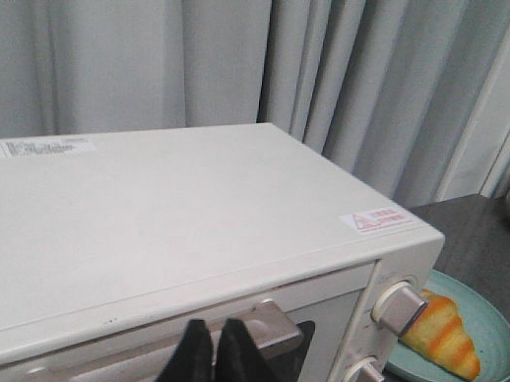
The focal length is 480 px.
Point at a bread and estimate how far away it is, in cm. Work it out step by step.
Position in the image: (436, 335)
Opposite edges: (435, 362), (459, 315)
Size in pixels = √((459 − 435)² + (362 − 315)²) = 53 px
Actual size ≈ 5.5 cm
Distance = focal length × actual size ÷ size in pixels = 480 × 5.5 ÷ 53 = 49.8 cm
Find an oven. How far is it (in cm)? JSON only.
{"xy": [62, 256], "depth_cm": 23.7}
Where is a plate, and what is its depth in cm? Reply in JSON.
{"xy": [490, 332], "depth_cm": 55.3}
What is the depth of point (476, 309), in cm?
57.5
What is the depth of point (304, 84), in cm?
56.3
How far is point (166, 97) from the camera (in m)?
0.444
